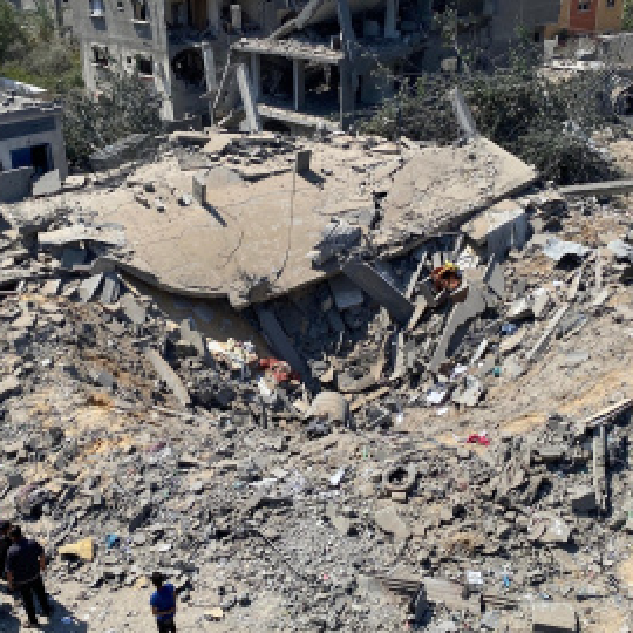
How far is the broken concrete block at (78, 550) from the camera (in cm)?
883.6
